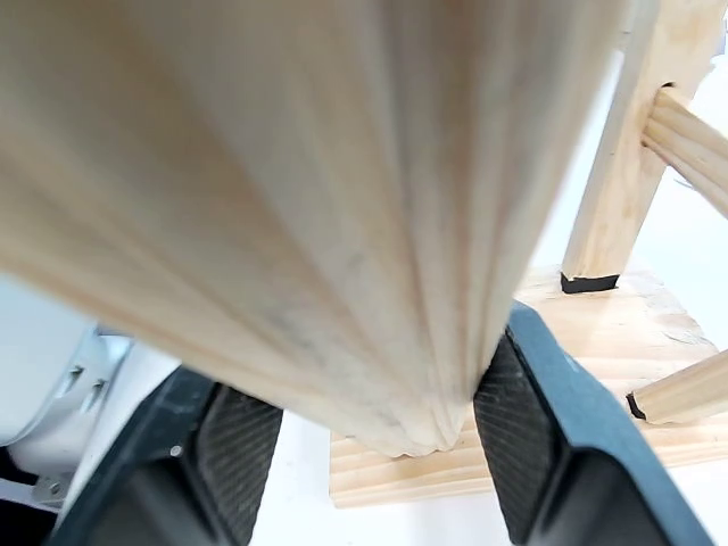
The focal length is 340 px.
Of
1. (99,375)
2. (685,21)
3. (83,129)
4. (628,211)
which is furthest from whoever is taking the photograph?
(99,375)

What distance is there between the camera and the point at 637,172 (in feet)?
0.594

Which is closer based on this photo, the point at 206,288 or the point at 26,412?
the point at 206,288

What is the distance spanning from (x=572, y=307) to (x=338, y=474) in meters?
0.177

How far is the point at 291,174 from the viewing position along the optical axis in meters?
0.052

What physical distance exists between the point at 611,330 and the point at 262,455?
221 millimetres

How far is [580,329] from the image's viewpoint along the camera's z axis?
217 mm

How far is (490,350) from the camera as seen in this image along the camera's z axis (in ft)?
0.226

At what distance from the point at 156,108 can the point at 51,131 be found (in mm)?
14

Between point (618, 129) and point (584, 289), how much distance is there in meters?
0.103

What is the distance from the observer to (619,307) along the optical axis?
224mm

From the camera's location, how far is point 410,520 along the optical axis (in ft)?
0.535

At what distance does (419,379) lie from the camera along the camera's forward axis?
0.225ft

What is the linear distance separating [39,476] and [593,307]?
0.389 meters

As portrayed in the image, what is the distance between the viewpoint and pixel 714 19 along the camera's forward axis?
5.09 inches

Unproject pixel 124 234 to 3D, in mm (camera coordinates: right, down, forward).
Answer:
(-38, -7, 53)

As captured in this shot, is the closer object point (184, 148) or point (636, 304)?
point (184, 148)

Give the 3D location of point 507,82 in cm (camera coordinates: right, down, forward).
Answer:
(1.7, -2.5, 4.3)

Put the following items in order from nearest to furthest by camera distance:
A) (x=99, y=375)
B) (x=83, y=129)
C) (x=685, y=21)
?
(x=83, y=129)
(x=685, y=21)
(x=99, y=375)

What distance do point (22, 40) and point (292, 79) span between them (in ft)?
0.116

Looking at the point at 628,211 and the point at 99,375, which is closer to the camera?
the point at 628,211

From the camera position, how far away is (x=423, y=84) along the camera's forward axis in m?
0.044

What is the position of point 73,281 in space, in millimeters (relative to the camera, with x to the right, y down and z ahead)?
(-52, 0, 60)
